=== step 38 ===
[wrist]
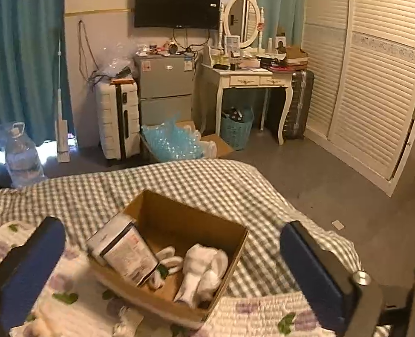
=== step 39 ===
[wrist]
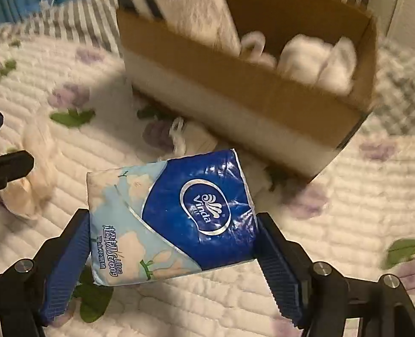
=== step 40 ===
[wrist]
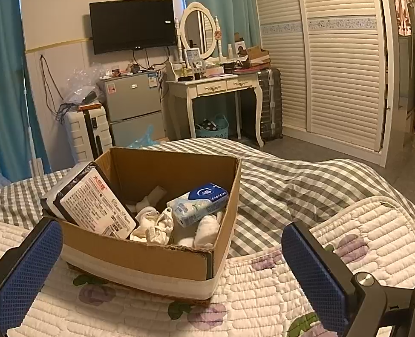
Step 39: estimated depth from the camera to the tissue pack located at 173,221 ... 4.1in.
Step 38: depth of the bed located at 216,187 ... 27.5in.
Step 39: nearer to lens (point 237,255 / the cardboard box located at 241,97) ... Point 237,255.
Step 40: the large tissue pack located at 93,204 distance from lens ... 11.5in.
